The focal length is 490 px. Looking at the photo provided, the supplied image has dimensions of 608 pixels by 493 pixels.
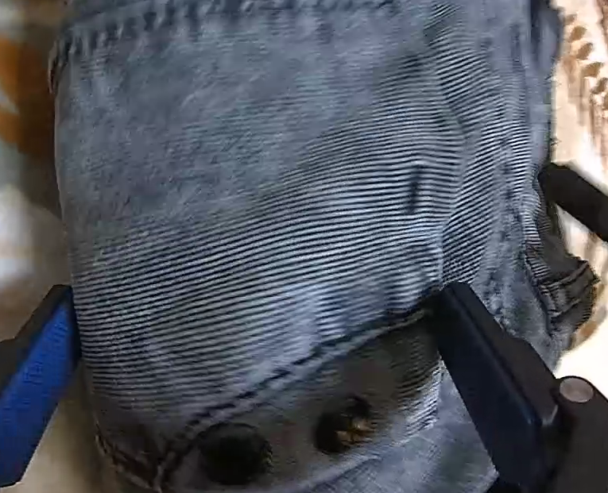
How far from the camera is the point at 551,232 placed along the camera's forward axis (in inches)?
6.70

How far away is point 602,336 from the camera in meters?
0.337

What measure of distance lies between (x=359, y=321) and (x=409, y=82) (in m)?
0.061

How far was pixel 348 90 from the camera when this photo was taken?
0.109m

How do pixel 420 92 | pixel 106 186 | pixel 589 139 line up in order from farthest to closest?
pixel 589 139 → pixel 420 92 → pixel 106 186

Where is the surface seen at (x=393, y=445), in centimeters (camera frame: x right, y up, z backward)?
(2.1, -4.7, -10.7)

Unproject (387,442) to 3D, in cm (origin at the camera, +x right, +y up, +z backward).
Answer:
(1.9, -4.5, -10.5)

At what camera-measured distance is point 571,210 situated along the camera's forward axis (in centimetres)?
17.9

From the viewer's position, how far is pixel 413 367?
0.109 meters

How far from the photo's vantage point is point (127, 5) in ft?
0.313

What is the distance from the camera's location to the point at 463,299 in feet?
0.349

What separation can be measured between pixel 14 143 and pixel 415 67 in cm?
11.2

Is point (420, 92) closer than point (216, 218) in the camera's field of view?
No

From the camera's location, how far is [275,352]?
3.74 inches

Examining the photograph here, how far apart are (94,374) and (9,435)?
29mm

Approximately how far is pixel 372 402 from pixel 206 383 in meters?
0.036

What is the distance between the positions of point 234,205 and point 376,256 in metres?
0.033

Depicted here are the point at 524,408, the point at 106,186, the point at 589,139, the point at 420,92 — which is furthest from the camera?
the point at 589,139

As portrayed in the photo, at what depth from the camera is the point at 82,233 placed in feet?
0.321

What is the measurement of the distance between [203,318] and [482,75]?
10.7 centimetres

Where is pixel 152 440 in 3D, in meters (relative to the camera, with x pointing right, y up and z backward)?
(-0.030, -0.042, -0.093)
